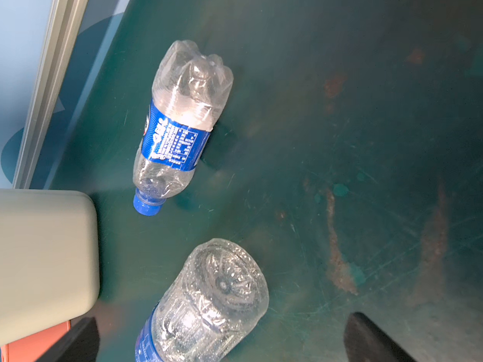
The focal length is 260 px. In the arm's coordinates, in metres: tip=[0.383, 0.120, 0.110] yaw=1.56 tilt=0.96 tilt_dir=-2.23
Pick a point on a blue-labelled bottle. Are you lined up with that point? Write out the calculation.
Blue-labelled bottle: at (193, 82)
Spot straight below the gripper: (330, 273)
Gap right in the picture ≈ -0.074 m
Gap up in the picture ≈ 0.122 m
Picture right, in the arm's axes = (cos(yaw), sin(yaw)) = (cos(1.56), sin(1.56)) = (0.011, 1.000)
Picture up, in the arm's axes = (-sin(yaw), cos(yaw)) = (-1.000, 0.011)
Move = gap right × picture right + gap up × picture up = -0.074 × (0.011, 1.000) + 0.122 × (-1.000, 0.011) = (-0.123, -0.073) m
Target = tip + move = (0.383, 0.120) + (-0.123, -0.073) = (0.260, 0.047) m
Length of the move = √((-0.123)² + (-0.073)²) = 0.143 m
Lined up (within 0.02 m)? 0.143 ≥ 0.02, so no
